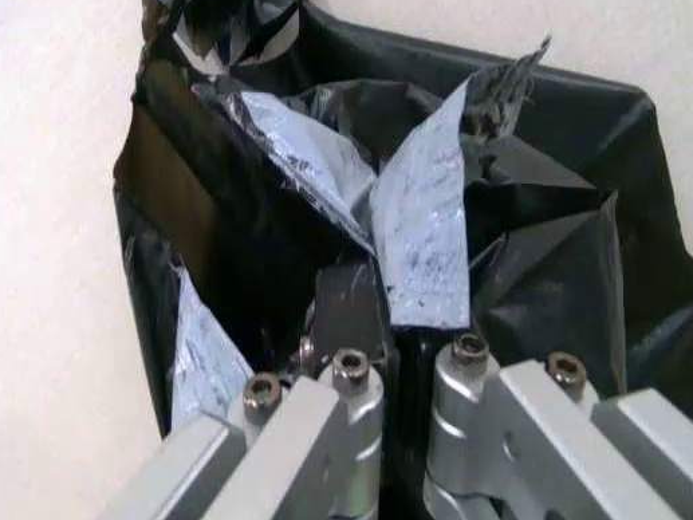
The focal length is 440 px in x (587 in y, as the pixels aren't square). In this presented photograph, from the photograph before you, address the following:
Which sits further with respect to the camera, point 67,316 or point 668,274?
point 67,316

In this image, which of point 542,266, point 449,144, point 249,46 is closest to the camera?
point 449,144

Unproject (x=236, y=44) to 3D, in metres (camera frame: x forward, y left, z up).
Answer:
(0.189, 0.050, 0.072)

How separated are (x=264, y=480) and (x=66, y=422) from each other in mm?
343

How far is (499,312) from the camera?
0.14 m

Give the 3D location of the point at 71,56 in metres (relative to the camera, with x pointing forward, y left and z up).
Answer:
(0.227, 0.152, 0.084)

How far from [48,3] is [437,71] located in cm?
20.4

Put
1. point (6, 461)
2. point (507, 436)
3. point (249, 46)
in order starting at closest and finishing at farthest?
point (507, 436) < point (249, 46) < point (6, 461)

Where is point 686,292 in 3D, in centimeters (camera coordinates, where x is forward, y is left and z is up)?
(22.1, -16.7, -1.2)

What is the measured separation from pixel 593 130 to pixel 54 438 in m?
0.40

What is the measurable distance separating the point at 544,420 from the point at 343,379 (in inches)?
1.47

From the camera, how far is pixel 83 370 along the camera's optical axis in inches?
12.13

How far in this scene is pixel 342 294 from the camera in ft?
0.38

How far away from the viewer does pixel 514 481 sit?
0.08 metres

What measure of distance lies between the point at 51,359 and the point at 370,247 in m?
0.29

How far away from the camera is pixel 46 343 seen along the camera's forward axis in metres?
0.30

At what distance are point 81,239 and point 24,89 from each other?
7.3 centimetres

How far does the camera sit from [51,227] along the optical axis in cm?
26.6

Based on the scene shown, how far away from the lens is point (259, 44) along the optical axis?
7.52 inches

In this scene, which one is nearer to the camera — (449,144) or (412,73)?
(449,144)

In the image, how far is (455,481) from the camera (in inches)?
3.92

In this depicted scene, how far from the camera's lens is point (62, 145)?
0.25 meters
